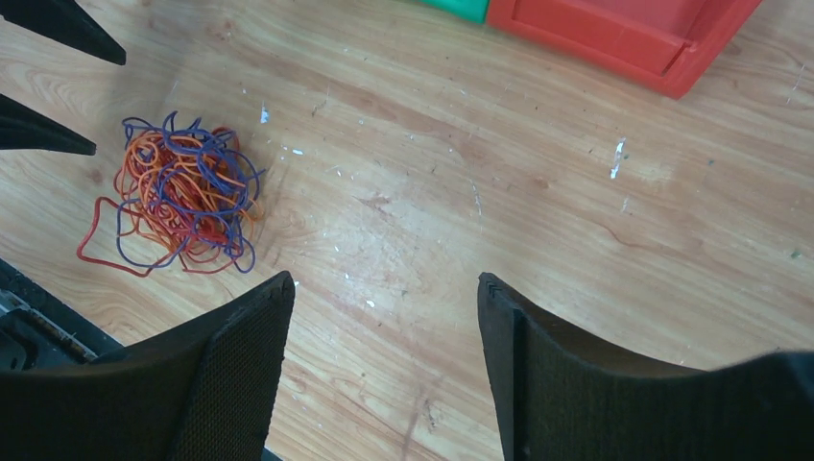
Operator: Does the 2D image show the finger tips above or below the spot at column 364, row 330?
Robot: above
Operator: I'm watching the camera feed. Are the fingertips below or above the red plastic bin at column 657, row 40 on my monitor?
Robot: below
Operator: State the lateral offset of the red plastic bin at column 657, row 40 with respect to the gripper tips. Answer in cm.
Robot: right 13.7
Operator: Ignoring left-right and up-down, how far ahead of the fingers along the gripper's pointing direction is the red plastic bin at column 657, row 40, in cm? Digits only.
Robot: 12.9
